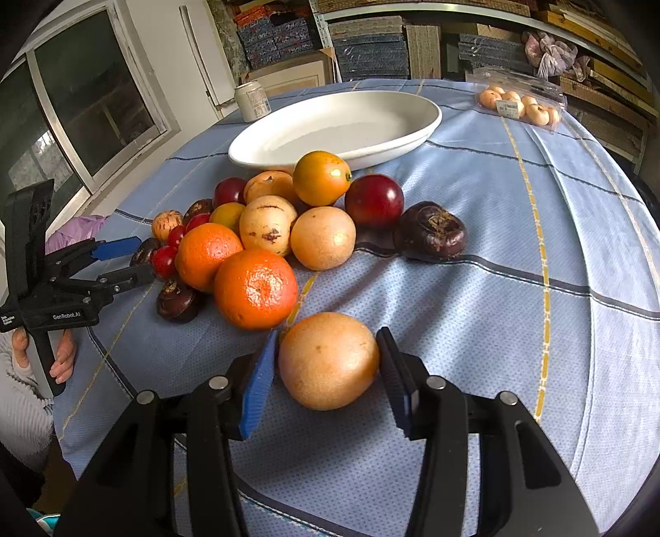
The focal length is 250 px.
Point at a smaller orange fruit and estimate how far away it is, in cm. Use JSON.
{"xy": [255, 291], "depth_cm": 12.2}
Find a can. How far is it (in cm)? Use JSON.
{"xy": [251, 97], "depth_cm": 41.3}
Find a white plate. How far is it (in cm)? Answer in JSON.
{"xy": [365, 127], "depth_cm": 28.1}
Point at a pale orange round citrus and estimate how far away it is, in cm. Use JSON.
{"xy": [207, 245], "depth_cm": 14.0}
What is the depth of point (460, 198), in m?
0.176
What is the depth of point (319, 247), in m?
0.146
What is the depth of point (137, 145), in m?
0.976
